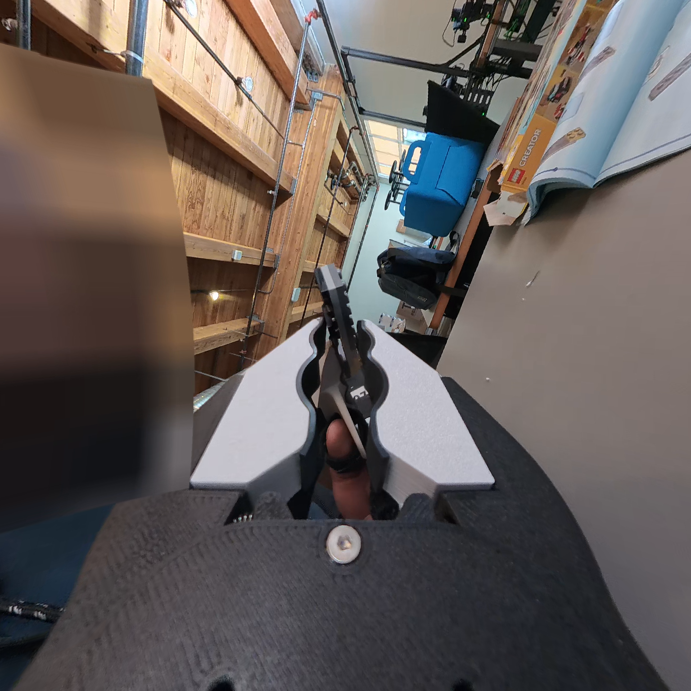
What is the distance between the camera and pixel 643,176?
=> 185 mm
What is the distance between the camera and pixel 502,98?
=> 3421 mm
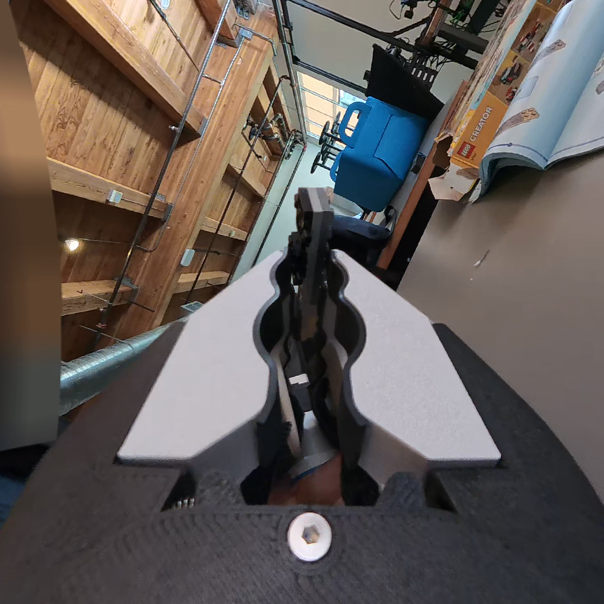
What is the distance between the camera and pixel 494,430?
=> 70 mm
What is the distance between the camera and pixel 572,429?
=> 159 mm
